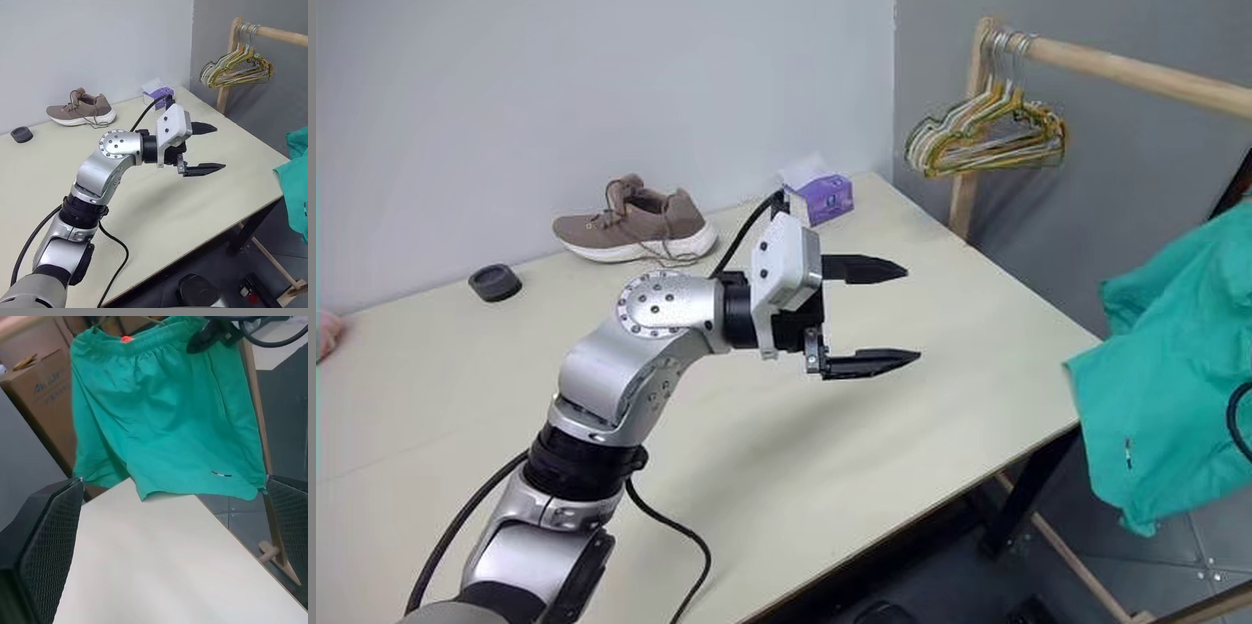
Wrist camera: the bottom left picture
The width of the shorts seen at (161, 412) is 12.9 in.
